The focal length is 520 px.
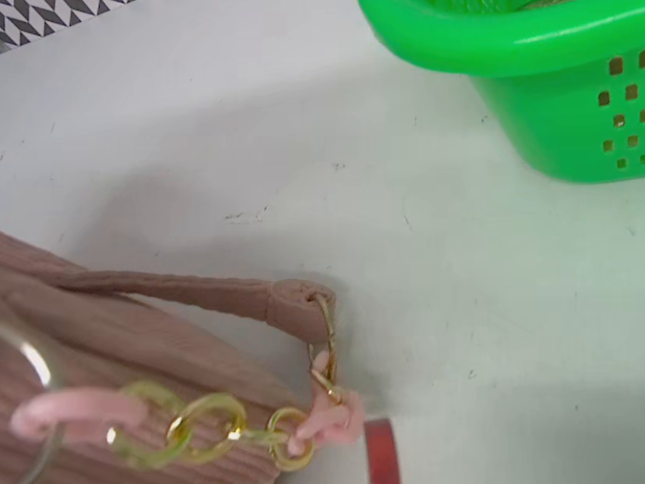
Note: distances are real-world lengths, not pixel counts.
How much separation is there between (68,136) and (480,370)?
380mm

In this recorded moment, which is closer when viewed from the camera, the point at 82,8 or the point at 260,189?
the point at 260,189

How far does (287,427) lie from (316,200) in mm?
120

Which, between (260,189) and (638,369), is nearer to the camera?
(638,369)

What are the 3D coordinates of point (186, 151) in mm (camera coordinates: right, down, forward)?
(-84, -52, 333)

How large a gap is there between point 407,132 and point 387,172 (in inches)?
0.92

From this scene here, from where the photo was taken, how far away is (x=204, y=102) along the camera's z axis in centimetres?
35.7

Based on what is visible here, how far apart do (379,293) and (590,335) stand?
78 millimetres

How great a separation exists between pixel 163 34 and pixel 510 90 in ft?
1.222

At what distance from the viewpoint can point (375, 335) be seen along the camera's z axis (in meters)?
0.201

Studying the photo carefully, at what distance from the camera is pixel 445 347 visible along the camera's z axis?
0.186 meters

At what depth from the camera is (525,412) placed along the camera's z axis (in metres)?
0.163

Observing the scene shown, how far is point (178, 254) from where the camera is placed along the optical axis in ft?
0.927

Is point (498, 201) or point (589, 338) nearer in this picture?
point (589, 338)

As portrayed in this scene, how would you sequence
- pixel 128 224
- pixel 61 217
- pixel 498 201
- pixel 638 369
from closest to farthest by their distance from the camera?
pixel 638 369, pixel 498 201, pixel 128 224, pixel 61 217

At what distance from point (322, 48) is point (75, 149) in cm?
21.3

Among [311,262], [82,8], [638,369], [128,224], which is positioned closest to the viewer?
[638,369]

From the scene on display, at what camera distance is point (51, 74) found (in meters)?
0.523

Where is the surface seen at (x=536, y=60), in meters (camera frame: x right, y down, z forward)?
(0.050, -0.039, 0.120)

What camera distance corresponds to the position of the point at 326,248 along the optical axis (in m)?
0.236

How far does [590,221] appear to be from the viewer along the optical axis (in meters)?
0.185

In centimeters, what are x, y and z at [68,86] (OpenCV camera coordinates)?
(-22.9, -13.1, 48.6)

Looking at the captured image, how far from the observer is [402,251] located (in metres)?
0.216
